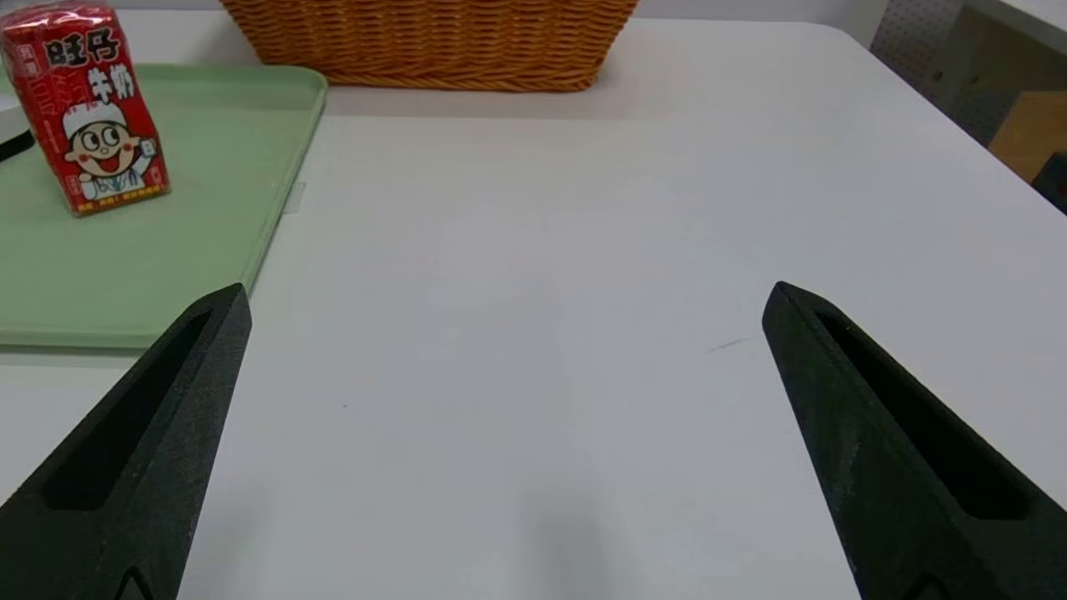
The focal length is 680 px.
- the red drink carton @ <59, 36> span across: 1.9 inches
